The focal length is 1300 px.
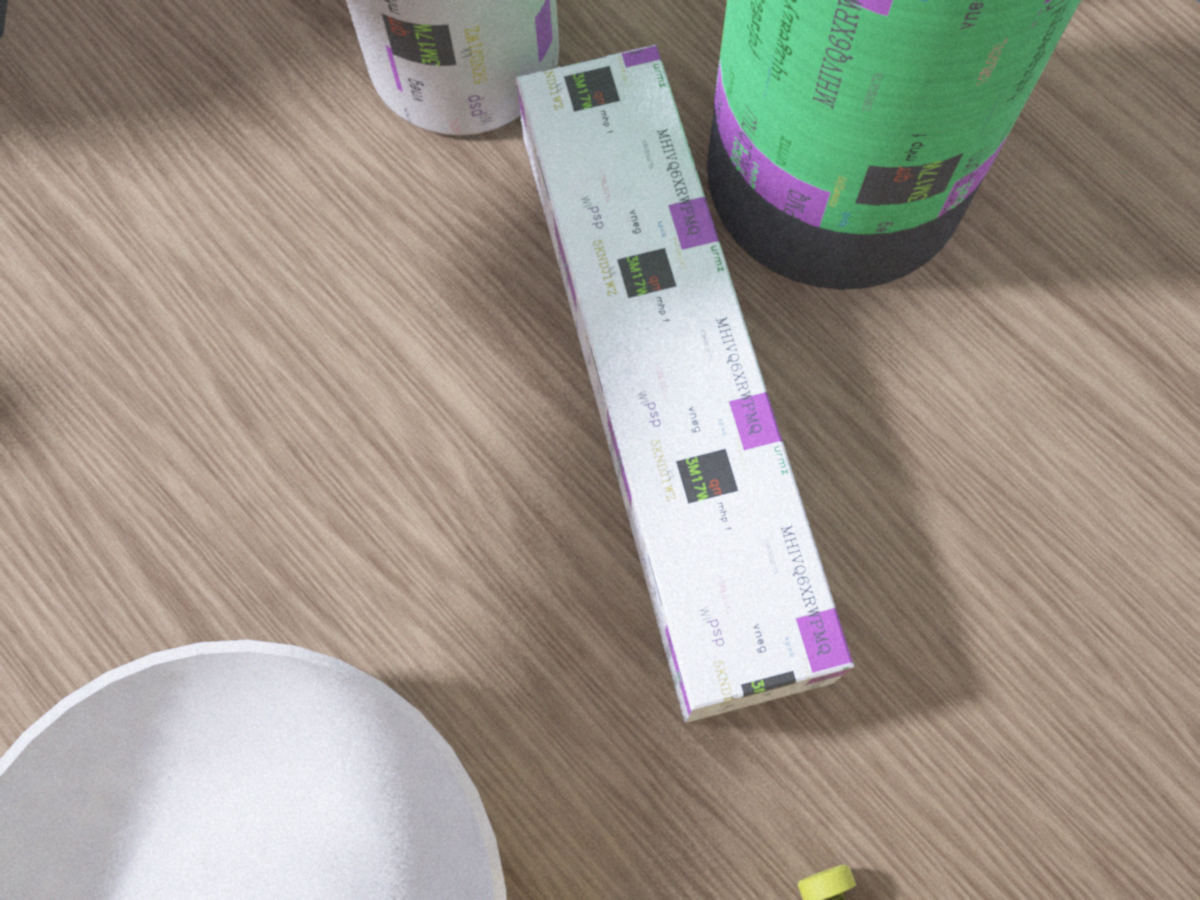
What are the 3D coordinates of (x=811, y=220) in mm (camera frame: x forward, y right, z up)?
(385, 62, 68)

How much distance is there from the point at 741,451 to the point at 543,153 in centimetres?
11.1

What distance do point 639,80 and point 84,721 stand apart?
24.8 centimetres

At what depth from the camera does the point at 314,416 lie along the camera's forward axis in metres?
0.413

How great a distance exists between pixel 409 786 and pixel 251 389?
13.8cm

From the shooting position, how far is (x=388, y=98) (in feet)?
1.425

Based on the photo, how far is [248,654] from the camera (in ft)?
1.170

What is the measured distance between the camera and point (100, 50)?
45.5 centimetres

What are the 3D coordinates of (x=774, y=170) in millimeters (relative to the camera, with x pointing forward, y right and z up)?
(372, 50, 80)

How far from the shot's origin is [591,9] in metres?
0.457

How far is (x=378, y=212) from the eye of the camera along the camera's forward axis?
43.5 cm

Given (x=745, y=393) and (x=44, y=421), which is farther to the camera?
(x=44, y=421)

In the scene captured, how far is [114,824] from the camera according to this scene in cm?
36.9

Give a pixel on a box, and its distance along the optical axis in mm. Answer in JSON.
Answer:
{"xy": [679, 389], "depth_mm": 374}

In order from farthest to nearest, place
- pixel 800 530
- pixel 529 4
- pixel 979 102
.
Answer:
pixel 529 4 > pixel 800 530 > pixel 979 102

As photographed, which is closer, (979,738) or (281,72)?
(979,738)

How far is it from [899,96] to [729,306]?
86 millimetres

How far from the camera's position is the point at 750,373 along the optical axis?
37.5cm
